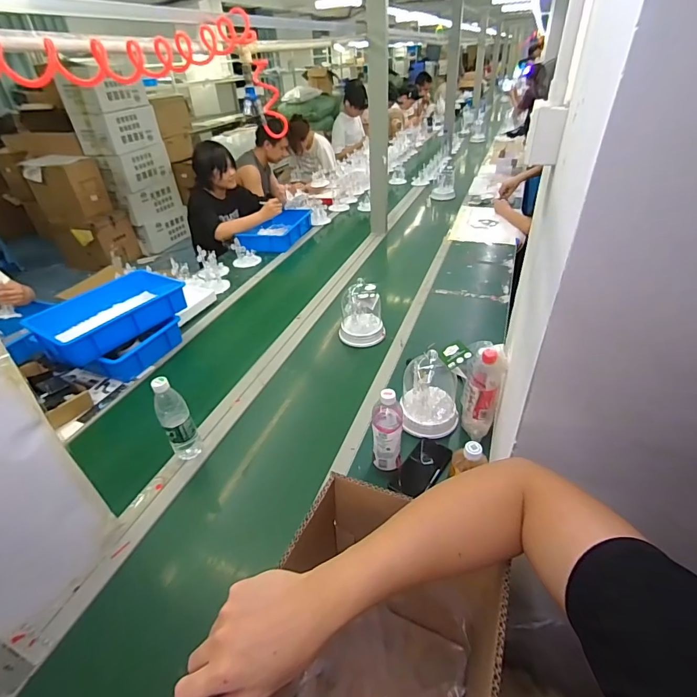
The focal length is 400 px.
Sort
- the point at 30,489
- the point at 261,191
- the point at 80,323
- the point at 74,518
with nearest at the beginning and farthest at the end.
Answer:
the point at 30,489, the point at 74,518, the point at 80,323, the point at 261,191

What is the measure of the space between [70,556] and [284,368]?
2.162 feet

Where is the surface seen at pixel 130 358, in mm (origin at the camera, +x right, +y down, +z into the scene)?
(-661, 31, 1212)

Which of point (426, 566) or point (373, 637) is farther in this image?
point (373, 637)

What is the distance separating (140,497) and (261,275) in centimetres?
114.1

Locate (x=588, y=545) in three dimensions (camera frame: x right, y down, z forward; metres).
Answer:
(0.186, 0.152, 0.309)

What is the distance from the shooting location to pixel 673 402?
1.600 feet

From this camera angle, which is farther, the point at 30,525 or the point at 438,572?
the point at 30,525

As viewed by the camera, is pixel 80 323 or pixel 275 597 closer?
pixel 275 597

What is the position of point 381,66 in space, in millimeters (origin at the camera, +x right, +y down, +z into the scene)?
(142, -1204, 1704)

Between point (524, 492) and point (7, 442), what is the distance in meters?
0.723

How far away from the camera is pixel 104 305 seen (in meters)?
1.387

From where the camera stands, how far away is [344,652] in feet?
1.963

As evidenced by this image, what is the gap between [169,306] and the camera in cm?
131.7

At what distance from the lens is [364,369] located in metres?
1.333

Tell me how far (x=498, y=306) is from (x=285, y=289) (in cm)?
100.4

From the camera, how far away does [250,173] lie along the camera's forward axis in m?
2.404

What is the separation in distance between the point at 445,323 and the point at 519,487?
3.913 ft

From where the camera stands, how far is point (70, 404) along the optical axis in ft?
3.579

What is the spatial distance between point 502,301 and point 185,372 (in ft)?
3.762

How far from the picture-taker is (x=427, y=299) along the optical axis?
1.525 metres

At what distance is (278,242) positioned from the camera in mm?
1909

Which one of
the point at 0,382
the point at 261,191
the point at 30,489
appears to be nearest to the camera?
the point at 0,382
